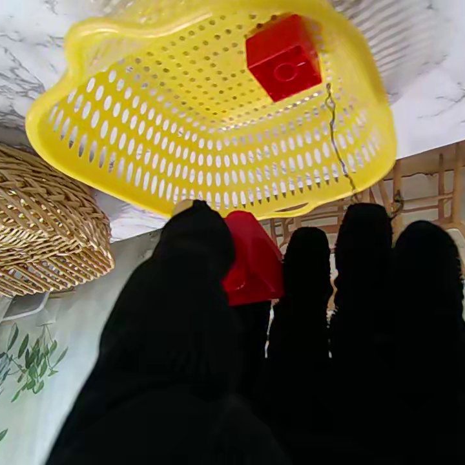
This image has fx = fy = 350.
which one is more distant the yellow basket at pixel (157, 123) or the red block at pixel (281, 52)
Return JSON.
Answer:
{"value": "yellow basket"}
Planning a pinch grasp on the red block at pixel (281, 52): how wide is it, in centimeters? Roughly is fine. Return JSON.
Answer:
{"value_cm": 4}
Find the depth of the wicker basket at pixel (14, 207). Answer in centimeters. Roughly is fine. Return JSON.
Answer:
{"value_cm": 25}
